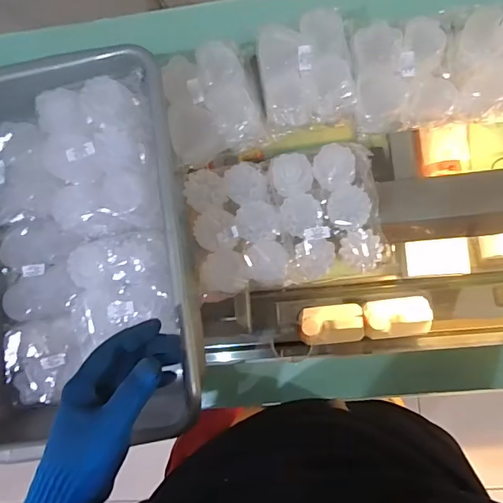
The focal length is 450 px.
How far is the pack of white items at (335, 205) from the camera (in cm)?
60.0
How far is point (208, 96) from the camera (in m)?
0.575
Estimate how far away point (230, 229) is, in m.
0.591
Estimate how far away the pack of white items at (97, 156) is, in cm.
54.0
